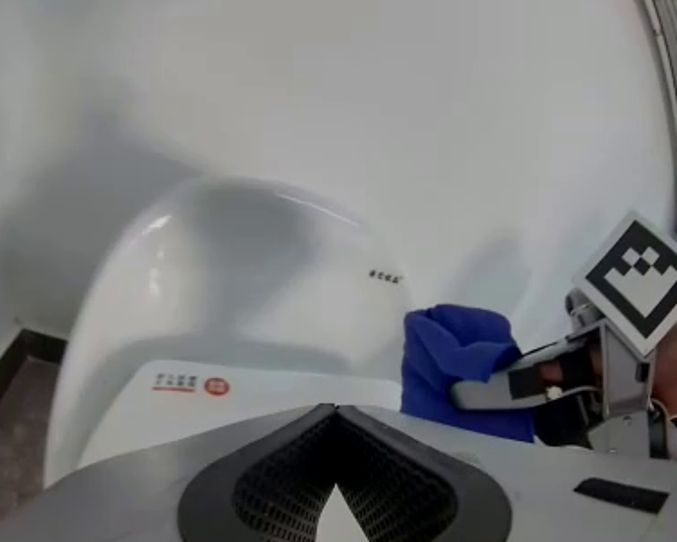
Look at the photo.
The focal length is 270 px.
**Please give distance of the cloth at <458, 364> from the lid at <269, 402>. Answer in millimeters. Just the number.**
167

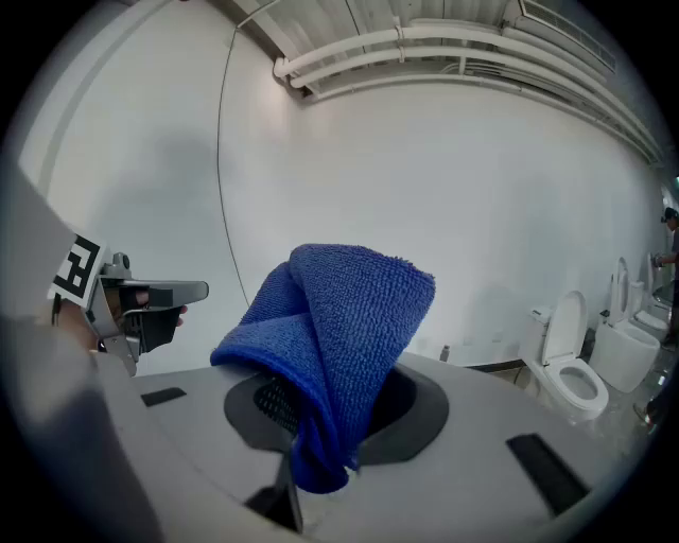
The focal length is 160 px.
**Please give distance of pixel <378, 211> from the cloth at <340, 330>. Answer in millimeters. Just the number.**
1146

